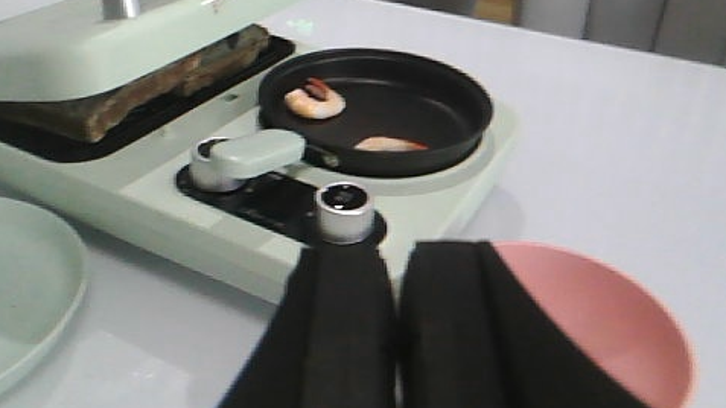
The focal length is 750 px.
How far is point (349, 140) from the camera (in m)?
0.505
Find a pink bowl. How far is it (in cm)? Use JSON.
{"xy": [605, 311], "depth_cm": 40.9}
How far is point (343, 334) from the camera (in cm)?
8.7
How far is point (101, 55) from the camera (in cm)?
41.8
